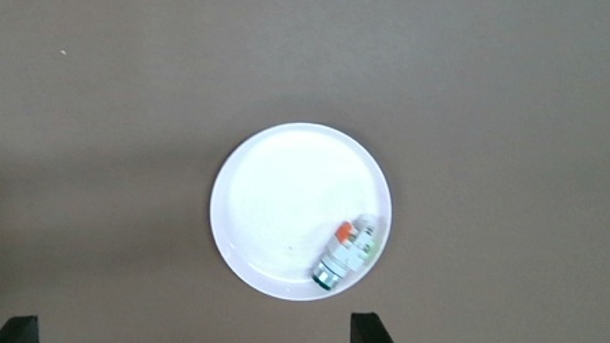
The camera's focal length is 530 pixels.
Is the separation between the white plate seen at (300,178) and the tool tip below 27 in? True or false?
True.
